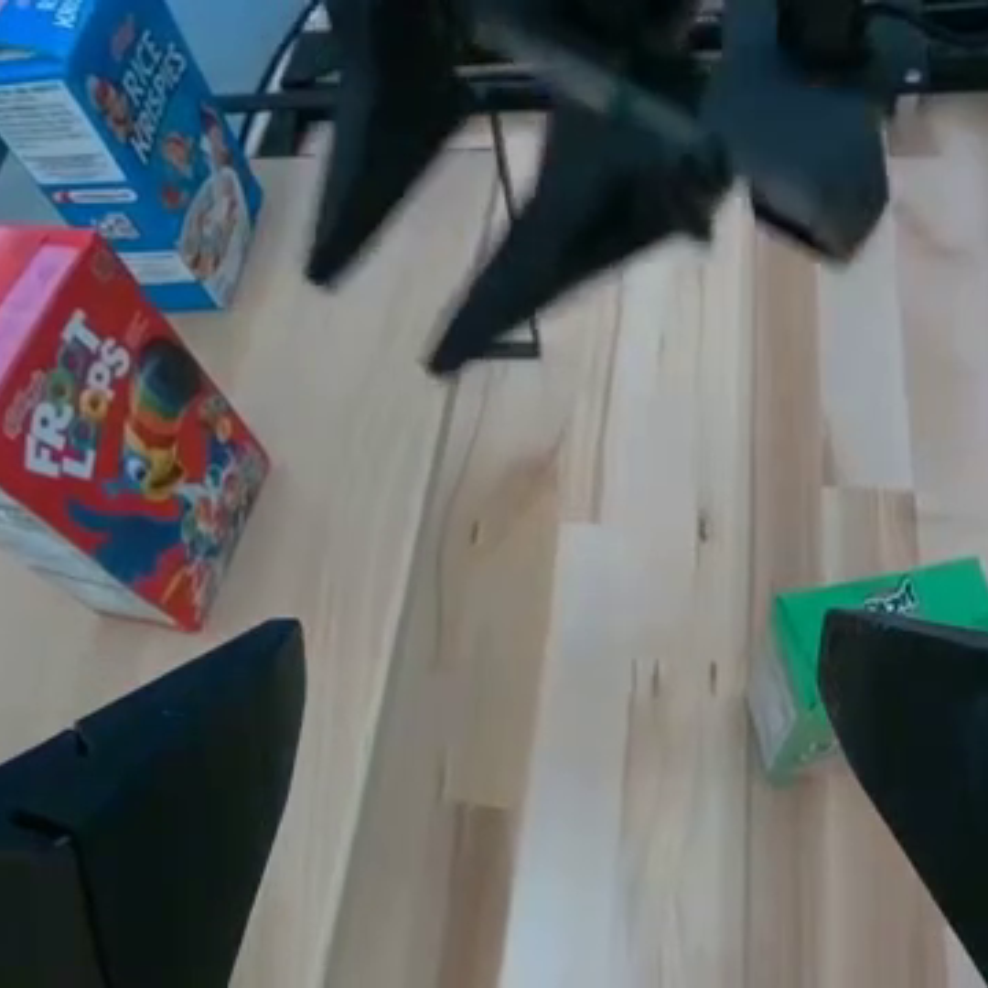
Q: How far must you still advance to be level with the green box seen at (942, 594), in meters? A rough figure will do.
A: It's 0.17 meters.
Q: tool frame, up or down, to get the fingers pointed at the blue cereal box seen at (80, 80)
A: It's up in the gripper's frame.
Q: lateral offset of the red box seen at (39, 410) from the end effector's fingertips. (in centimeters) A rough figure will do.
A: Maybe 12 centimeters to the left.
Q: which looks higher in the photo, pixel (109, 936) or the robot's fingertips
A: The robot's fingertips are higher in the photo.
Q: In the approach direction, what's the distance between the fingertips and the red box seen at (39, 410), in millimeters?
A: 129 millimeters along the approach axis.
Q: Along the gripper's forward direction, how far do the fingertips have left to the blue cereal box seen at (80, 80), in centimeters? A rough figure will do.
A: Around 22 centimeters forward.
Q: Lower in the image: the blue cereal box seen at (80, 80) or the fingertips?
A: The fingertips are lower in the image.
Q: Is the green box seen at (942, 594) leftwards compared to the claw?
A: no
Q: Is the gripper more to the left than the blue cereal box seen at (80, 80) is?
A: no
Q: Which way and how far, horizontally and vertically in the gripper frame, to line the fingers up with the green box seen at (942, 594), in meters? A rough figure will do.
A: Move 0.14 meters to the right and 0.07 meters down.
